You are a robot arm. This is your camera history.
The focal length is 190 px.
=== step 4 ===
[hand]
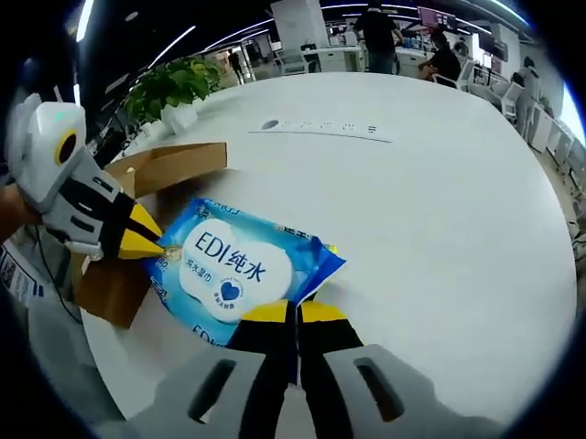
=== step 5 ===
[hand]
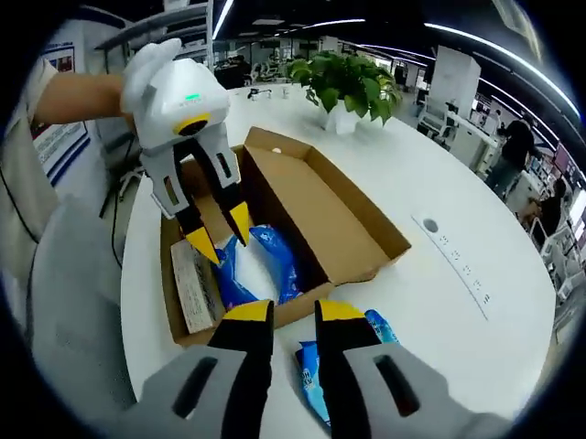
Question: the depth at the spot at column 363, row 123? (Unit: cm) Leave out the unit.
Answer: 72.1

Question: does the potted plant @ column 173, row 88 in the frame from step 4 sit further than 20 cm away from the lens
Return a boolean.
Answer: True

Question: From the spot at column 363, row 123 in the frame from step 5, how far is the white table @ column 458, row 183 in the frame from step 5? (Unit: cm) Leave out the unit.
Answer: 45.8

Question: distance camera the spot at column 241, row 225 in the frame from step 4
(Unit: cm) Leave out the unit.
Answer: 16.3

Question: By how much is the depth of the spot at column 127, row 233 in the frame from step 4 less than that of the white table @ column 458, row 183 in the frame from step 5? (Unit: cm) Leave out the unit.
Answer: 34.8

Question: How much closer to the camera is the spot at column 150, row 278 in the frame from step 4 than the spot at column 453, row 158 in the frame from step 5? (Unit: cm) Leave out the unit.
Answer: 46.8

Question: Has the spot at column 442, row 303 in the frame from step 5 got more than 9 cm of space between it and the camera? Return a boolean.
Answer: True

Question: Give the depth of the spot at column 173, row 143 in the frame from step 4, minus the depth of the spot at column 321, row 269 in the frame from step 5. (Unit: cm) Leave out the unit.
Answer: 34.0

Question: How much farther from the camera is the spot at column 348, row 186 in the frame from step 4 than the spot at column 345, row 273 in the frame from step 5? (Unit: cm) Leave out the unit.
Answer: 3.5

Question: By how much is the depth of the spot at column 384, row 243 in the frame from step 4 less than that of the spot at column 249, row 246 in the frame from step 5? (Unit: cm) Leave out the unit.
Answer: 6.9

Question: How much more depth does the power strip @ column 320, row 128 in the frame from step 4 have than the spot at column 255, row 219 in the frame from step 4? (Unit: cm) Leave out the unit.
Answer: 16.0

